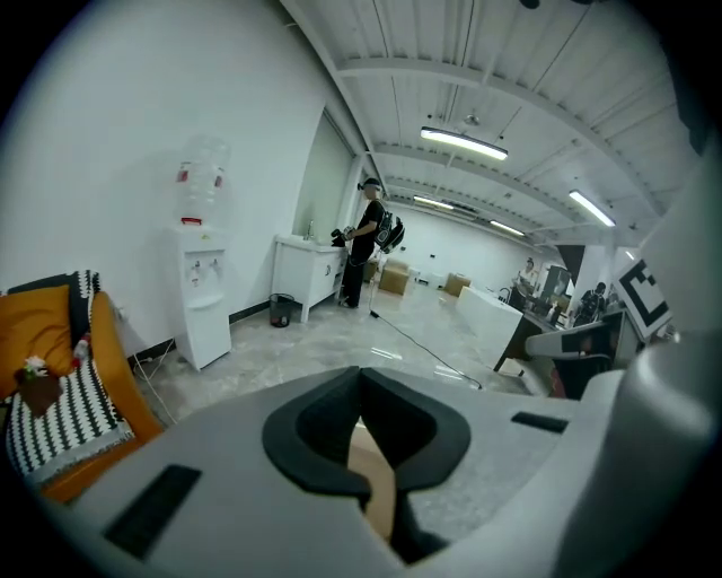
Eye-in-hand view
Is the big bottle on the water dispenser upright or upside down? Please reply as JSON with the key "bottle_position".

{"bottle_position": "upside down"}

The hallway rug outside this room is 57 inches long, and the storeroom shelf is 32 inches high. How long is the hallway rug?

The hallway rug is 57 inches long.

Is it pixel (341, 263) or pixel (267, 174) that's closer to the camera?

Pixel (267, 174)

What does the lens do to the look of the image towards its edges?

Fisheye distortion with dark corners

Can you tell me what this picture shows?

A wide fisheye view over a gripper shows a bright white room with a water dispenser, an orange seat with cushions, and a person wearing a backpack standing at a white cabinet.

